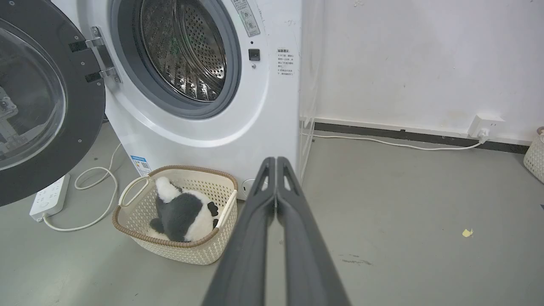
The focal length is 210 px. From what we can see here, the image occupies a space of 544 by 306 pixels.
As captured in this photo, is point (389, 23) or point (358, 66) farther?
point (358, 66)

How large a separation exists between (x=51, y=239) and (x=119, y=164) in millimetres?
376

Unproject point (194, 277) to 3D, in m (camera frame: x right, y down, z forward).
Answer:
(-0.198, 0.333, 0.537)

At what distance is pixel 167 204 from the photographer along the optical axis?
0.590 metres

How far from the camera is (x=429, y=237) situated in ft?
1.941

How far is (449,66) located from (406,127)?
0.917 ft

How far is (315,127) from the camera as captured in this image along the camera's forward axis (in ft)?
3.460

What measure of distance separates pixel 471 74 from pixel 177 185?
44.52 inches

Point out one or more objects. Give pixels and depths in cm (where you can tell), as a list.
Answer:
- scuffed white wall (403, 55): 78.2 cm
- power strip (49, 197): 75.7 cm
- wall socket (484, 123): 79.8 cm
- white cable (391, 144)
- black skirting strip (361, 131): 100.5 cm

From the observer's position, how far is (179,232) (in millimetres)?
539

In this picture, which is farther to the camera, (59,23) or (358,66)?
(358,66)

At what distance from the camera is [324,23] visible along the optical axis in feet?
2.617

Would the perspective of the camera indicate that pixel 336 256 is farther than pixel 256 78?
Yes

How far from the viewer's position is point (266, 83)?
1.451 feet

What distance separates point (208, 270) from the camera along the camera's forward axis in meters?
0.549

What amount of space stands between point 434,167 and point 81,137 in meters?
1.181

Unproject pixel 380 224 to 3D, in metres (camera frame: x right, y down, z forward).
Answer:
(0.339, 0.230, 0.638)

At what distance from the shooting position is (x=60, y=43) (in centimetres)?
43.9
